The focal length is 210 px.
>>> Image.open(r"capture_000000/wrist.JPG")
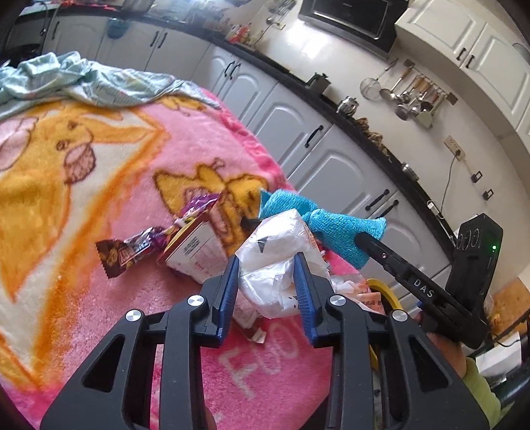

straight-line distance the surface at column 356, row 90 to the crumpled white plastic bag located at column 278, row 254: 152.0 centimetres
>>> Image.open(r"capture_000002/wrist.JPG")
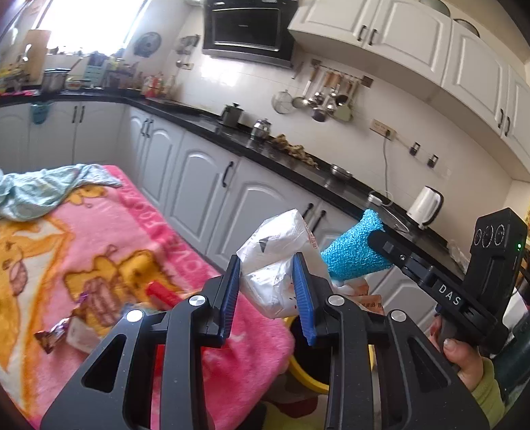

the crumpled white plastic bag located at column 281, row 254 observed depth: 11.7 centimetres
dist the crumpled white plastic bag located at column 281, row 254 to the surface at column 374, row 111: 133.2 centimetres
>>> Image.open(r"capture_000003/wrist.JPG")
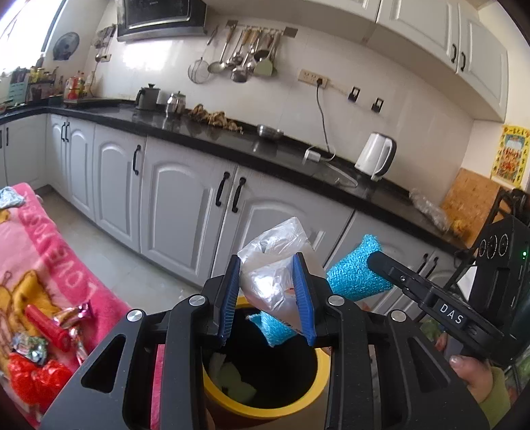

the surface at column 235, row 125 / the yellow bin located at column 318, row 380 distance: 109.0 centimetres
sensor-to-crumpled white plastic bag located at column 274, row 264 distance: 11.3 centimetres
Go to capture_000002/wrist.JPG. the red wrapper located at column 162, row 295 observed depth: 29.2 centimetres
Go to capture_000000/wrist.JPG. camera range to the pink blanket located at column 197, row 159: 31.9 centimetres
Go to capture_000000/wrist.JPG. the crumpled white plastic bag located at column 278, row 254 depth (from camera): 11.8 centimetres
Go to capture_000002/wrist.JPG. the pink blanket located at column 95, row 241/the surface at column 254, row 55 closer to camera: the pink blanket located at column 95, row 241
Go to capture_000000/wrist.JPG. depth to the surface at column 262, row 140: 107.5 centimetres
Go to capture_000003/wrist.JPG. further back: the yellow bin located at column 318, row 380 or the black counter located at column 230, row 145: the black counter
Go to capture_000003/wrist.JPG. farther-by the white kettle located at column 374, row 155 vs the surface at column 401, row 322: 79.7 centimetres
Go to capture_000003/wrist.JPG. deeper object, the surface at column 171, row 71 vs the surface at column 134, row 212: the surface at column 171, row 71
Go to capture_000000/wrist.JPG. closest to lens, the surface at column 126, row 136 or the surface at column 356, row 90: the surface at column 126, row 136
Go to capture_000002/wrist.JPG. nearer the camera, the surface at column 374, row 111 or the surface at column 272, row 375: the surface at column 272, row 375
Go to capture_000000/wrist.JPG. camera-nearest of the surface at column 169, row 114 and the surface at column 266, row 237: the surface at column 266, row 237
